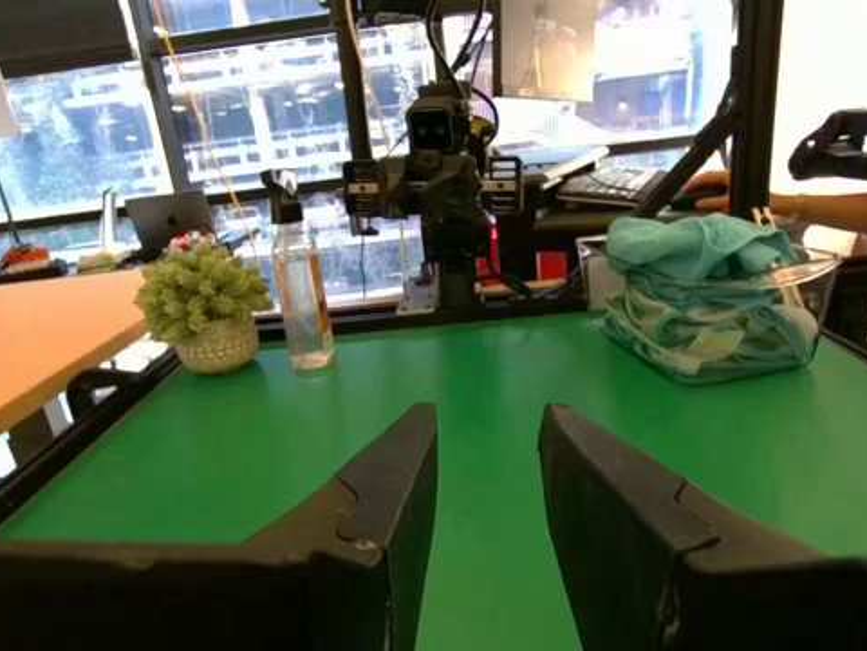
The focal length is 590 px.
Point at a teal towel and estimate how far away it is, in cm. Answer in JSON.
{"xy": [716, 246], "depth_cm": 48.4}
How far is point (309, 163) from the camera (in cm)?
352.0
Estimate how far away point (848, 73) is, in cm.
287.6
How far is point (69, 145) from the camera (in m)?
3.411
